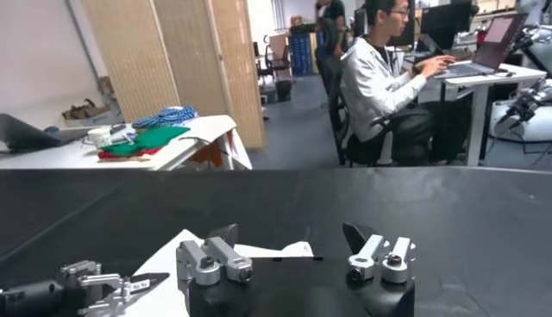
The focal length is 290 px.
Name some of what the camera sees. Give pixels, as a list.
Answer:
- shirt (173, 259)

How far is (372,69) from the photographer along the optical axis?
1.529 m
